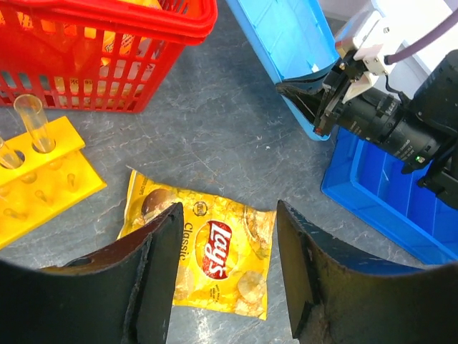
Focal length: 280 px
Prompt: Swiping on a touchscreen showing this image from the blue lid straight over to the tube, would the swipe go right or left?
Response: Left.

Prompt: Measuring horizontal pixel position from the image's left edge, is the tube farther from that edge than the blue lid?
Response: No.

